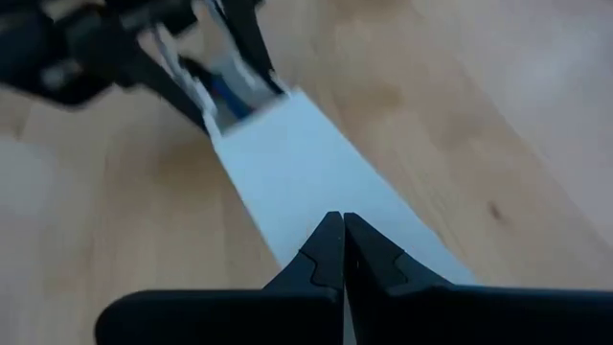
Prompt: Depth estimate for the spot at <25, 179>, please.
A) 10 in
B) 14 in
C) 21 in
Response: A

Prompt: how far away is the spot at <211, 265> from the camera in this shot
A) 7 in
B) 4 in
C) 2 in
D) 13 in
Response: A

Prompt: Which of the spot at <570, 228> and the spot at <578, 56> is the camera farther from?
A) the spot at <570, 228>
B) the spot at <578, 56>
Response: B

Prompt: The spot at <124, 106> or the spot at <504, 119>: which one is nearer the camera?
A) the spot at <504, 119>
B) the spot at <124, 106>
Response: A

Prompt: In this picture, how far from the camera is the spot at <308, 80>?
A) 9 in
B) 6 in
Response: A

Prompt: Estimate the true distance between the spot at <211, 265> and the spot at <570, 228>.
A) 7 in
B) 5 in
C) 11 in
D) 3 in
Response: A

